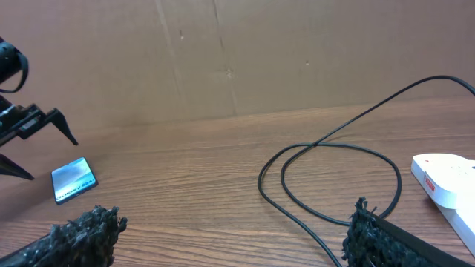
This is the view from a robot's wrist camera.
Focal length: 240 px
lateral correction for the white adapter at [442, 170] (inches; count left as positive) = -9.2
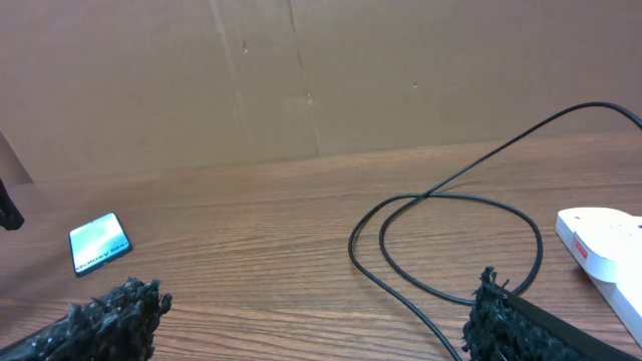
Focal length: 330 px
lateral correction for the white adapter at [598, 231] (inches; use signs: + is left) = -9.2
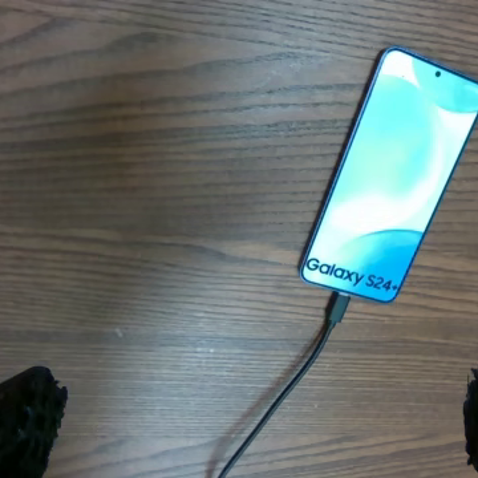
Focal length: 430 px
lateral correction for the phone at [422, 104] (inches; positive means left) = -3.9
